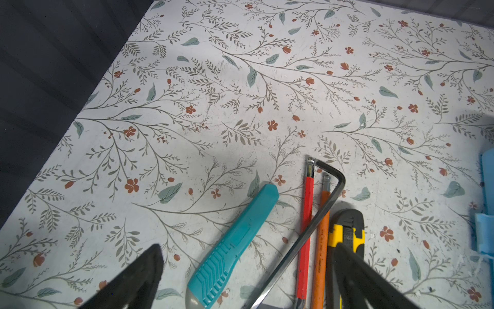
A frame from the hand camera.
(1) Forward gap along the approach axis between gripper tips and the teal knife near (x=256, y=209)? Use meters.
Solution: 0.102 m
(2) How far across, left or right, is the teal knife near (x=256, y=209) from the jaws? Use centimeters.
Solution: 1.4 cm right
